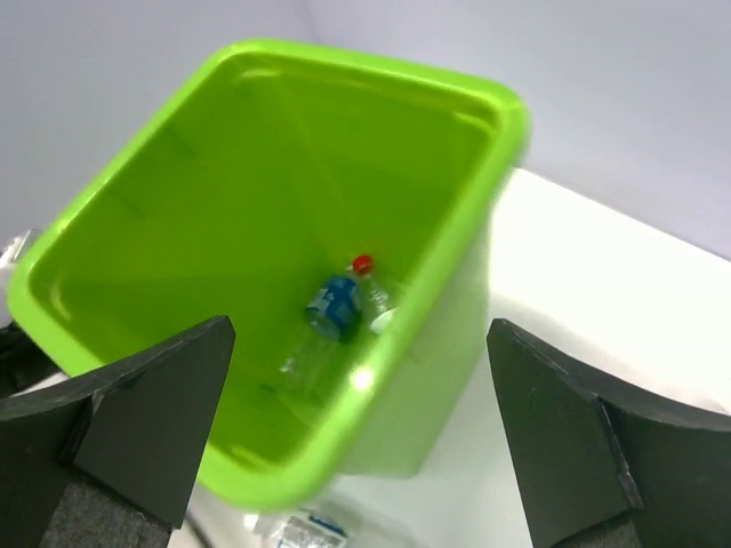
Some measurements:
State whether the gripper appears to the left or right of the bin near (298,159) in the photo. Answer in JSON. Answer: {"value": "right"}
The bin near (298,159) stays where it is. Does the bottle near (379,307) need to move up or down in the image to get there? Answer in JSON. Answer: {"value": "up"}
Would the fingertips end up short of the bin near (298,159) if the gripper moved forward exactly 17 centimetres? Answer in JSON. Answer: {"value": true}
